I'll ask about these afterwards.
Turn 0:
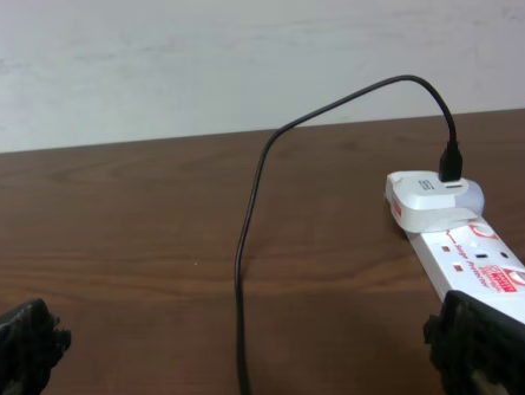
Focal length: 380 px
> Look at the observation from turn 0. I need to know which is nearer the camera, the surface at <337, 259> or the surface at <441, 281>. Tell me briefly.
the surface at <441, 281>
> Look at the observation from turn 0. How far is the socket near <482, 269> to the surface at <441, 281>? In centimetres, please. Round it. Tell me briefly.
Around 3 cm.
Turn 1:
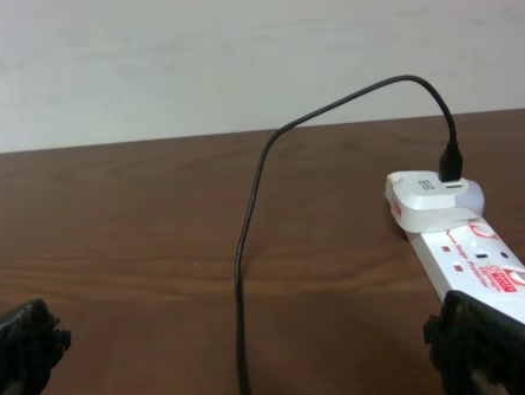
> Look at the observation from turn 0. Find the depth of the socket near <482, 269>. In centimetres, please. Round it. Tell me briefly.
Somewhere near 30 cm.
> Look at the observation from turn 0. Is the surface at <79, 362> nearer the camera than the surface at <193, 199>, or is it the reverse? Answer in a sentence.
The surface at <79, 362> is closer.
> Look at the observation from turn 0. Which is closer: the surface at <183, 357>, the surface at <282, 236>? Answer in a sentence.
The surface at <183, 357> is closer.
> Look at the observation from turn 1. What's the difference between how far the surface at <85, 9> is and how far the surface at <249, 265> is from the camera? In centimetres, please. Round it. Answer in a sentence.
It's 17 cm farther away.
